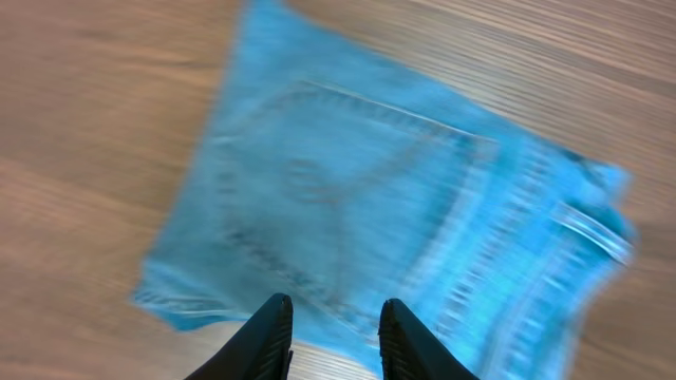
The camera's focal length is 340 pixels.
depth of the spot at pixel (508, 54)
25.7 centimeters
Find the distance between the spot at pixel (286, 225) and the camera.
27.5 centimeters
Along the viewing direction, how far away is the spot at pixel (174, 72)?
25.8 centimeters
Distance between the spot at pixel (174, 72) and the spot at pixel (508, 54) please
25.3 centimeters
Tell me the distance from the viewpoint to the spot at pixel (158, 57).
25.7 centimeters
How far is the spot at pixel (286, 225) from the spot at pixel (273, 207)?
1.8 centimeters
From this vantage point, how far off is the spot at pixel (207, 303)?
28.5 centimeters
